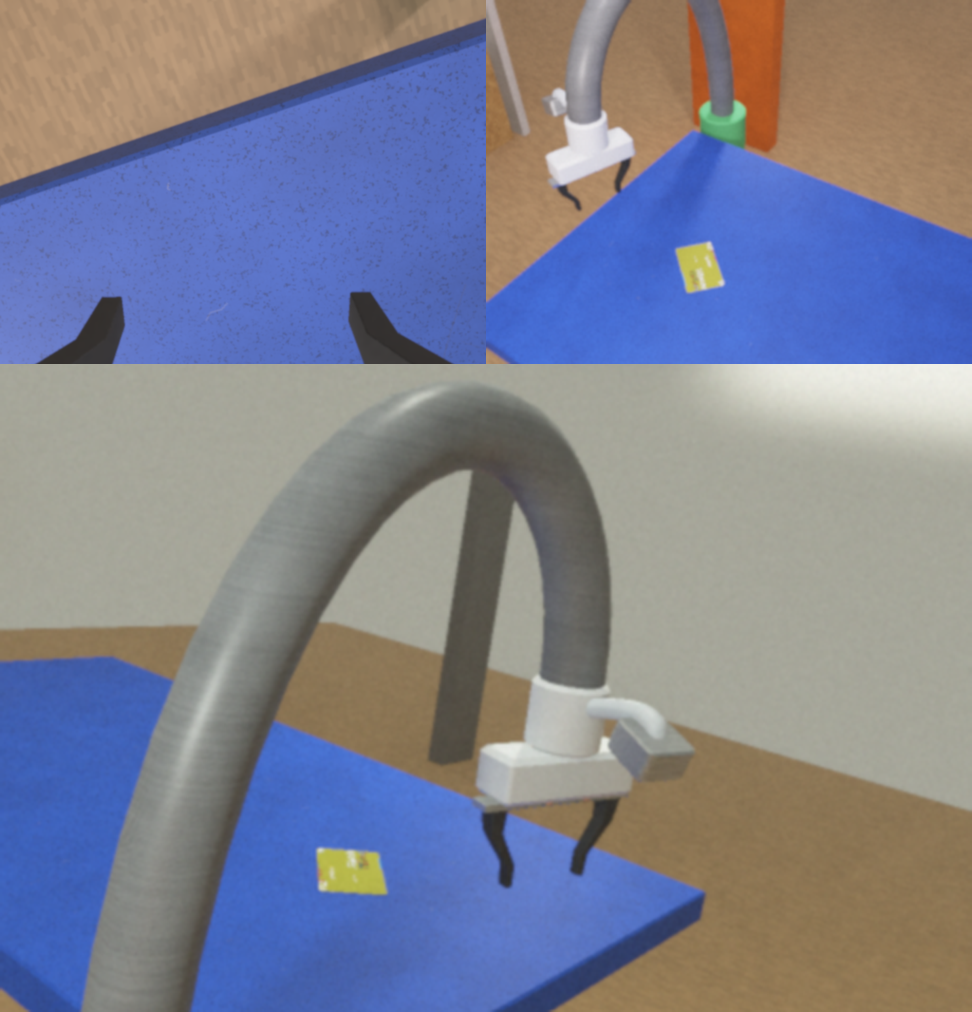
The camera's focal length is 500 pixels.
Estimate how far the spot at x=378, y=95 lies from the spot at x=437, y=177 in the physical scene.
~1.5 inches
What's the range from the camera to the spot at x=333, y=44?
~37.1 inches
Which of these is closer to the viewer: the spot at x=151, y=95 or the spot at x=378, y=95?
The spot at x=378, y=95
